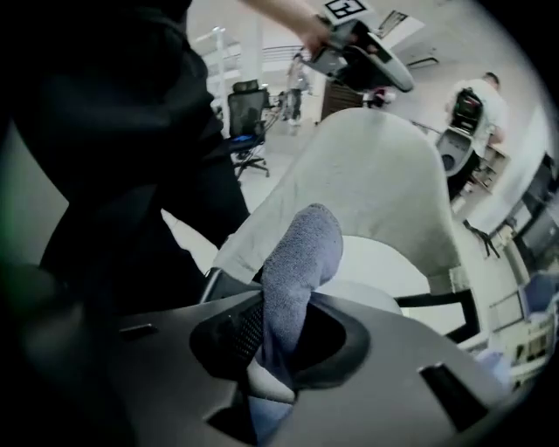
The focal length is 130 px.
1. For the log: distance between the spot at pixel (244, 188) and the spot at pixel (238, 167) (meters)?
It's about 0.4 m.
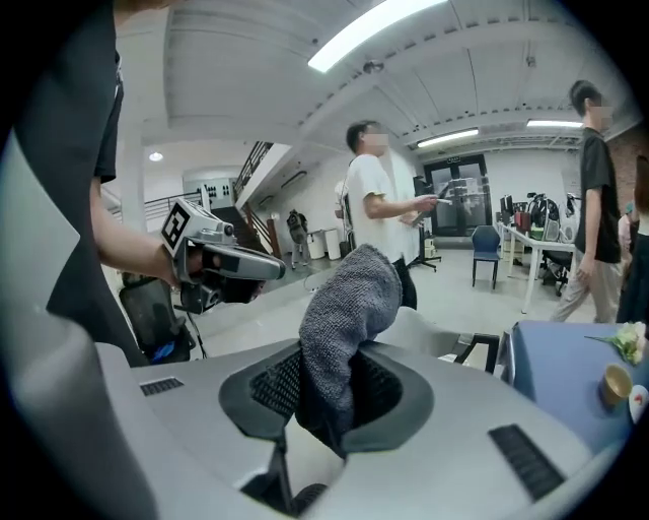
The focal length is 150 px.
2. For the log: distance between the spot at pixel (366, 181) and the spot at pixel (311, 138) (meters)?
It's about 2.5 m.
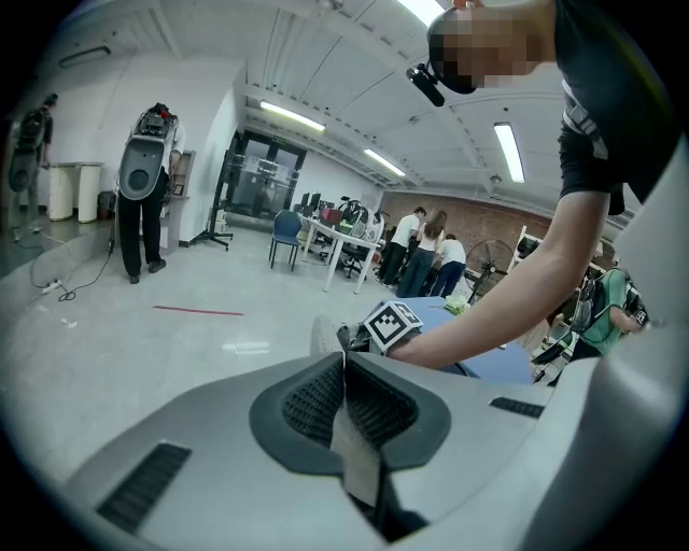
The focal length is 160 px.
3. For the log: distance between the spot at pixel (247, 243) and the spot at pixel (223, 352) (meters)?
It's about 2.6 m.
